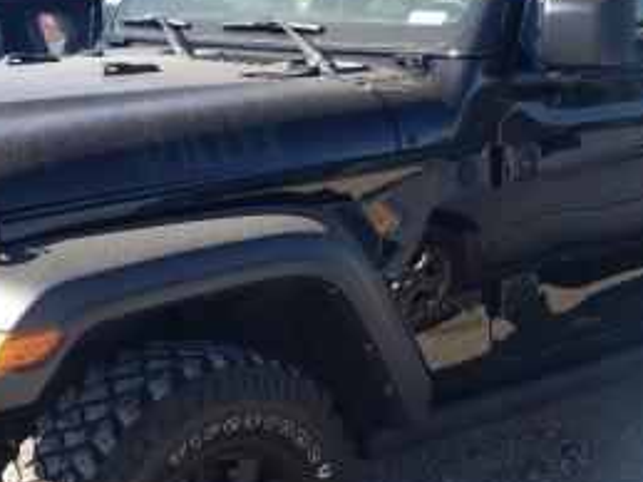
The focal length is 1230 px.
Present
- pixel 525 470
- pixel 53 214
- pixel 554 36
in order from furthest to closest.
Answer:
pixel 525 470 → pixel 554 36 → pixel 53 214

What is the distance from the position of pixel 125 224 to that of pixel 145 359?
0.29 metres

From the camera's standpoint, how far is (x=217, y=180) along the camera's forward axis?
2.76 meters

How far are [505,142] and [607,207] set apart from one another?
0.49 metres

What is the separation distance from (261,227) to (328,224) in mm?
217

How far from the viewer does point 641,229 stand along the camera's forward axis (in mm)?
3726

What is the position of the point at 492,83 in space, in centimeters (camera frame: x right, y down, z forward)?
(45, -41, 325)

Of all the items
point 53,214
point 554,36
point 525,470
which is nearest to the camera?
point 53,214

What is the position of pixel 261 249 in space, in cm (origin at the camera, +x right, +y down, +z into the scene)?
(-13, 2, 263)

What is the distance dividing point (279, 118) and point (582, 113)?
39.1 inches

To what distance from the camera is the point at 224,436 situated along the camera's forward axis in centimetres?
264

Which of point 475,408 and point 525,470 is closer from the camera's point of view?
point 475,408

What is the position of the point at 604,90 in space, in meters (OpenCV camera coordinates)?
(0.81, -0.43, 3.53)

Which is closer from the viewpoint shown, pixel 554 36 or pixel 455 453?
pixel 554 36

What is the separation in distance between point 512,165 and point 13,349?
1547mm

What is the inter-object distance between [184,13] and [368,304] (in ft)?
5.01

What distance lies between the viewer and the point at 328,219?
2874 mm

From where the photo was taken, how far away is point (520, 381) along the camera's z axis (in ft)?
11.6

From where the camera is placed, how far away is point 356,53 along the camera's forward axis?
3.42 metres

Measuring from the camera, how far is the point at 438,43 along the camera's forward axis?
10.8ft

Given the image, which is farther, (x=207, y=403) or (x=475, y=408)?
(x=475, y=408)

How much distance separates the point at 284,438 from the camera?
9.09ft

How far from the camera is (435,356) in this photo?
3.25 metres
